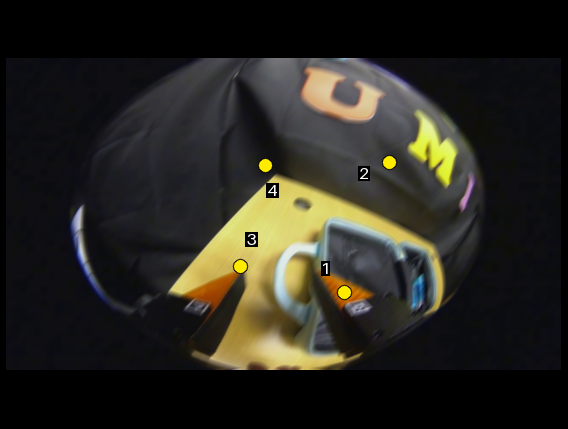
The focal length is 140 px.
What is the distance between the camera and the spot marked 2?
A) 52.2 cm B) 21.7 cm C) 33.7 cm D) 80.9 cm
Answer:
C) 33.7 cm
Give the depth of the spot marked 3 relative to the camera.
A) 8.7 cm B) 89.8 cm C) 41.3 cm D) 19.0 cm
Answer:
D) 19.0 cm
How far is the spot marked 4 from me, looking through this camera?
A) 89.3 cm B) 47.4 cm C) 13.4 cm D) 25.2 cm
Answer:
B) 47.4 cm
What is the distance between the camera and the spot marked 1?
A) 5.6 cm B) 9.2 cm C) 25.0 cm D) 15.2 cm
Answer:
B) 9.2 cm
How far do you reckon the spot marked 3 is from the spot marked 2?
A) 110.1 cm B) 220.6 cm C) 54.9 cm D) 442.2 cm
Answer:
C) 54.9 cm
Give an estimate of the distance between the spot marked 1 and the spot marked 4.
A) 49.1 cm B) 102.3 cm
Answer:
A) 49.1 cm
